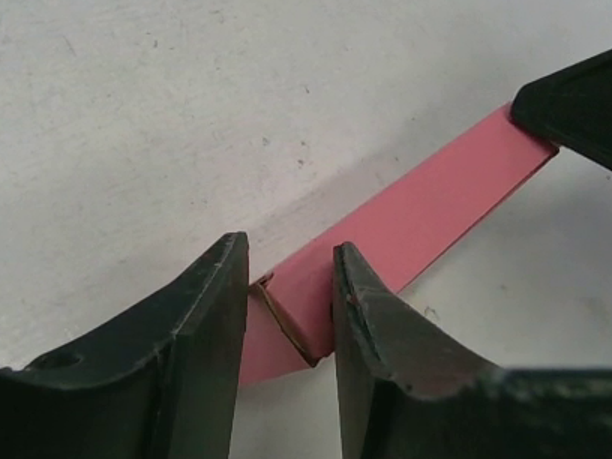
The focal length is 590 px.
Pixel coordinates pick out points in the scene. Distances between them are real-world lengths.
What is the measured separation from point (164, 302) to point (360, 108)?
0.203 m

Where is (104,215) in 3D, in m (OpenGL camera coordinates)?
(-0.074, 0.005, -0.217)

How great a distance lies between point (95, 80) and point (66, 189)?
0.164ft

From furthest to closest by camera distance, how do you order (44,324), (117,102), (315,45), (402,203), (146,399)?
1. (315,45)
2. (117,102)
3. (44,324)
4. (402,203)
5. (146,399)

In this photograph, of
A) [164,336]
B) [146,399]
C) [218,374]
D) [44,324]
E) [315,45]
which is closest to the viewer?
[146,399]

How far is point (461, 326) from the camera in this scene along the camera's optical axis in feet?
0.857

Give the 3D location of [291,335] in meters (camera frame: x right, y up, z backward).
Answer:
(-0.004, -0.026, -0.150)

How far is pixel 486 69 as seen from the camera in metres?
0.331

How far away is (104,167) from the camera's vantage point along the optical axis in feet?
0.732

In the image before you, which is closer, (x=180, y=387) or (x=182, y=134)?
(x=180, y=387)

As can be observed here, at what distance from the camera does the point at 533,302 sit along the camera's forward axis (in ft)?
0.925

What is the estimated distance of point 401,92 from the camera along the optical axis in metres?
0.298

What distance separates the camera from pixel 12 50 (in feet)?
0.738

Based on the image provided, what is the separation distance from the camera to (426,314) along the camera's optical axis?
0.841 feet

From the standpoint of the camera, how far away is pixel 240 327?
137mm

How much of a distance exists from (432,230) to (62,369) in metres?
0.122

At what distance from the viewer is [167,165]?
0.233 metres

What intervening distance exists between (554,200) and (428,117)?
8.3cm

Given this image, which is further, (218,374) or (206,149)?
(206,149)

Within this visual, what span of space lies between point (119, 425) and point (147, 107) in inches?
7.94

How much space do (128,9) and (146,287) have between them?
0.410 ft

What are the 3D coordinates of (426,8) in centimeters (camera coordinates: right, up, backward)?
(7.0, 12.7, -33.0)

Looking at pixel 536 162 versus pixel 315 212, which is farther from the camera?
pixel 315 212
